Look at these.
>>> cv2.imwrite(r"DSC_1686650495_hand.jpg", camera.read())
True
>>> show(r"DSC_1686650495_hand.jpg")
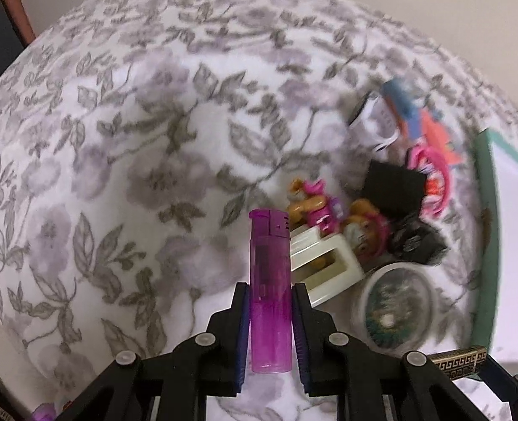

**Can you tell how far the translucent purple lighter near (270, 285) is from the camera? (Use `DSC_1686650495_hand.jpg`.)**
4.5 in

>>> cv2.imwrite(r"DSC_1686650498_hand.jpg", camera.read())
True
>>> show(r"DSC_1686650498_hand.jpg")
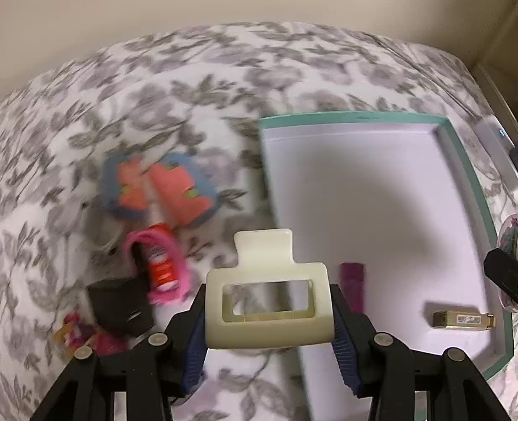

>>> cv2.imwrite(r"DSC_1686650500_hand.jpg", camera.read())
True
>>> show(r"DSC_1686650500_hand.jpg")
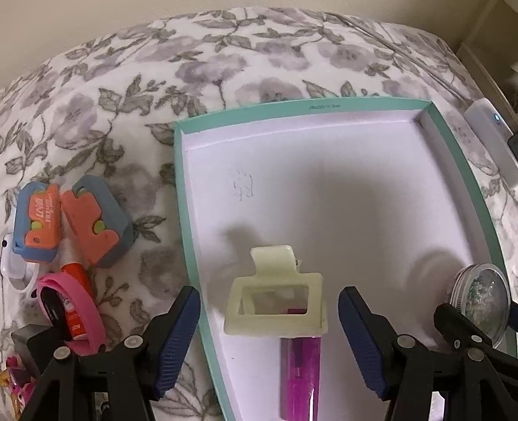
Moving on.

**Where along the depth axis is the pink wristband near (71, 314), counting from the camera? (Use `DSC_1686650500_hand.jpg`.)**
5.1 in

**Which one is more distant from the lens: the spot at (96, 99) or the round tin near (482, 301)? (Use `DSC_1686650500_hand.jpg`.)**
the spot at (96, 99)

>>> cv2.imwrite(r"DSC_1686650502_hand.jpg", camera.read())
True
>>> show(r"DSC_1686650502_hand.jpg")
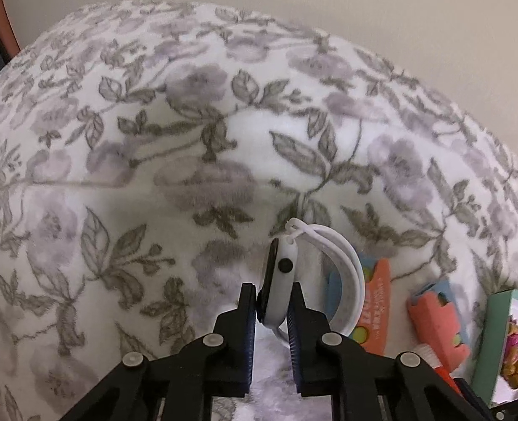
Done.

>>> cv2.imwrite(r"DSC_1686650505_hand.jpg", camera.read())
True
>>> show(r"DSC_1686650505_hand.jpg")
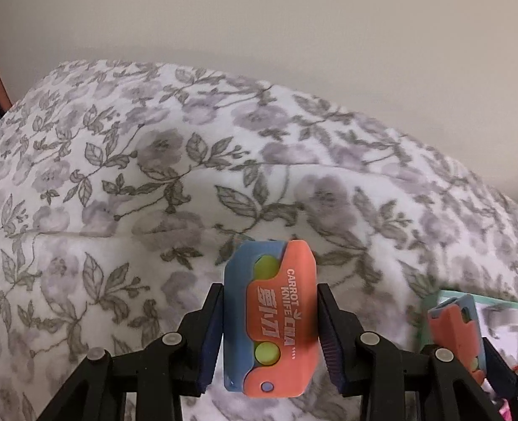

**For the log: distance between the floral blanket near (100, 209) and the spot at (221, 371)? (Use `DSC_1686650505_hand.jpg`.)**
8.2 in

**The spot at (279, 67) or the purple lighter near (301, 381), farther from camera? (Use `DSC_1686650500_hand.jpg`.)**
the spot at (279, 67)

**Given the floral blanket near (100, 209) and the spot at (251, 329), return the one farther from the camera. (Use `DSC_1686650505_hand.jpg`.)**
the floral blanket near (100, 209)

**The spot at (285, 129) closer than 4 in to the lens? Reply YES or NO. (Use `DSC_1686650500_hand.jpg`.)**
NO

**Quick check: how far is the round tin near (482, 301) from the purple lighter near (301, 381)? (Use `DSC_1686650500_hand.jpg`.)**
5.6 in

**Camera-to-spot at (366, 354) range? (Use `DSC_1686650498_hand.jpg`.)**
2.6 in

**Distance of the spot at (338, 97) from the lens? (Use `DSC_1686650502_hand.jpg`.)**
9.2 in

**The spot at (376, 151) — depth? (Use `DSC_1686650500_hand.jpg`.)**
7.8 in

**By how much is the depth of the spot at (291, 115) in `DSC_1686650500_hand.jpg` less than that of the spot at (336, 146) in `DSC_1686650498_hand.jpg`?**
2.3 in

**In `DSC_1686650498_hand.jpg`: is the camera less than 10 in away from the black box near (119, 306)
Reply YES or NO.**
YES

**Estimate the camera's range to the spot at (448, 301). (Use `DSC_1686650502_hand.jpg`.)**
5.6 in

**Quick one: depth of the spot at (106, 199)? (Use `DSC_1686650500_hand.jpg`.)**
6.5 in

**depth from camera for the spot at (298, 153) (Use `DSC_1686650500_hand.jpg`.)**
7.6 in

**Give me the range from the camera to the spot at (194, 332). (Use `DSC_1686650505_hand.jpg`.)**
3.1 in

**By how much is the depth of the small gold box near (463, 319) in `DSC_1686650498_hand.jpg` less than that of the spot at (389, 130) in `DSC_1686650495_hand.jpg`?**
2.6 in

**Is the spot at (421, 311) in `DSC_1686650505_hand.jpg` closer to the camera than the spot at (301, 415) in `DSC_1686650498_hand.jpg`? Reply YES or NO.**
NO

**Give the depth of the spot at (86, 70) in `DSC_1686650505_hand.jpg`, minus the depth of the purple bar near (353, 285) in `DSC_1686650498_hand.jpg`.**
8.8 in

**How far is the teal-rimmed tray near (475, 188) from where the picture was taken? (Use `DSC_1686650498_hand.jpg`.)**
8.3 in

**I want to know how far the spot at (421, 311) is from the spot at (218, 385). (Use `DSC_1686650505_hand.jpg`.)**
8.3 in

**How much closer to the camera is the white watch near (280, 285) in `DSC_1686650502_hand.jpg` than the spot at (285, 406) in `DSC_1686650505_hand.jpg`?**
3.0 in

